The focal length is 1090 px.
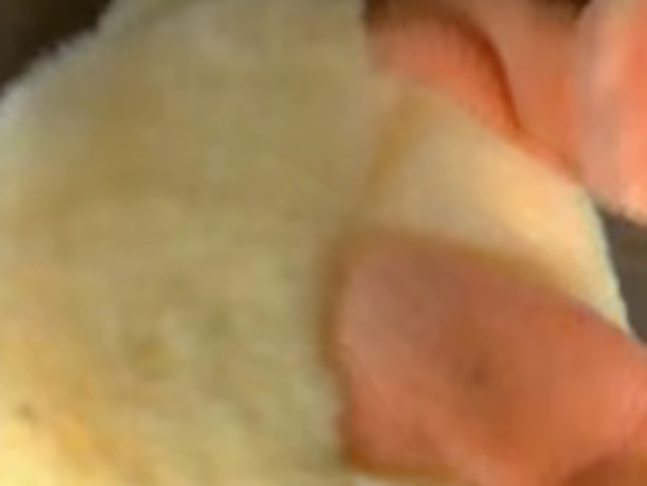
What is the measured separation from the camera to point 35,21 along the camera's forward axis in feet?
0.503

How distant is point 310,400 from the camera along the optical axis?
0.309ft

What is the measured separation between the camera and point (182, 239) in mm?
100

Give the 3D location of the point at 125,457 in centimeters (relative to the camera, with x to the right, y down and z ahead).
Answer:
(-1.6, 1.8, 9.7)

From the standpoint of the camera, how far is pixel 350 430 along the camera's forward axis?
0.093 m

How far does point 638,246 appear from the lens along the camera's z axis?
0.134m

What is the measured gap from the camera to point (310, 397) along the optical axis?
0.309ft

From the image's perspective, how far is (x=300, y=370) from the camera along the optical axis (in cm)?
9.5

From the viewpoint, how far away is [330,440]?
9.3cm

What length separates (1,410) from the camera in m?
0.101
